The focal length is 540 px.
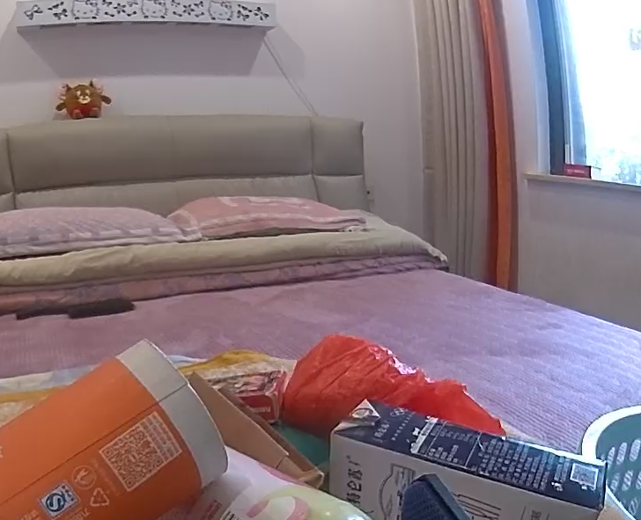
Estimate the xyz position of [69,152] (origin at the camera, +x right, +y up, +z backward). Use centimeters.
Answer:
(-97.0, 45.4, -197.1)

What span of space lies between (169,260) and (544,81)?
6.318ft

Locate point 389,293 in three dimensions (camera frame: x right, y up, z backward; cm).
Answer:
(21.4, -9.8, -166.4)

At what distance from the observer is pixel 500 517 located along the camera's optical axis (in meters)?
0.210

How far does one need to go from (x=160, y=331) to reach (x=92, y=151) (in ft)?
3.675

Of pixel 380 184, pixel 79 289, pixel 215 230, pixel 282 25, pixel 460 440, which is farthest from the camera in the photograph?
pixel 380 184

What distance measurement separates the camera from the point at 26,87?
2.012m

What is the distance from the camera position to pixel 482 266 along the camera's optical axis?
257.0cm

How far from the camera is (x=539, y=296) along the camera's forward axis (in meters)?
2.400

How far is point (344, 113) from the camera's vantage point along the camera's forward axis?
108.49 inches

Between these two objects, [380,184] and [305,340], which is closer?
[305,340]

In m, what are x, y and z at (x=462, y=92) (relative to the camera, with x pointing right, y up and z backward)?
(0.737, 0.833, -2.570)

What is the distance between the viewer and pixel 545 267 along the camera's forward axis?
2364 mm

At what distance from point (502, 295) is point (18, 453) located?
167.6 centimetres

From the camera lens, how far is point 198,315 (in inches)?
53.55

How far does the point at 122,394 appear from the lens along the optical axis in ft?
0.485

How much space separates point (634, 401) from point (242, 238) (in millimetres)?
1301

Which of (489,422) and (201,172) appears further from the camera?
(201,172)

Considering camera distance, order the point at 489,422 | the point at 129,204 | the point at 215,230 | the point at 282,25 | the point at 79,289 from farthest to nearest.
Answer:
the point at 282,25
the point at 129,204
the point at 215,230
the point at 79,289
the point at 489,422

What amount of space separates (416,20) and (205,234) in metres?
1.953

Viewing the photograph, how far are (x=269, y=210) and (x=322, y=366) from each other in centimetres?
164.7

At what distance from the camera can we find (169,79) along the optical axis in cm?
231.6

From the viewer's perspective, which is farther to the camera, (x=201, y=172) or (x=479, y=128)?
(x=479, y=128)
